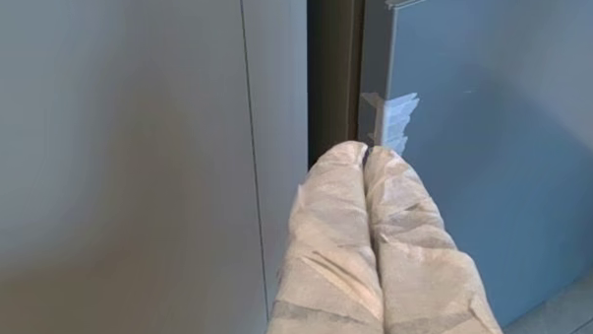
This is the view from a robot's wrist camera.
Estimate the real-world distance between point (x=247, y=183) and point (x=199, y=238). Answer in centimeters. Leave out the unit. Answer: 8.0
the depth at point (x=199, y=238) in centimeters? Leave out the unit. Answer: 71.0
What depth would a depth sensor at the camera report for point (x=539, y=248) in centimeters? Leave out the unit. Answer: 105.1
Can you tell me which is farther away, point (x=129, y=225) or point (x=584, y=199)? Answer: point (x=584, y=199)
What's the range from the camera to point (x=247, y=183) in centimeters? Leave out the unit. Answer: 70.4
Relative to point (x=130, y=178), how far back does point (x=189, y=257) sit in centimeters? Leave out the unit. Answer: 11.0
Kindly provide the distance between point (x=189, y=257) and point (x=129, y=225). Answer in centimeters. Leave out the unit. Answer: 10.0
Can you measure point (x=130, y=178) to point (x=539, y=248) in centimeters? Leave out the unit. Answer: 71.2
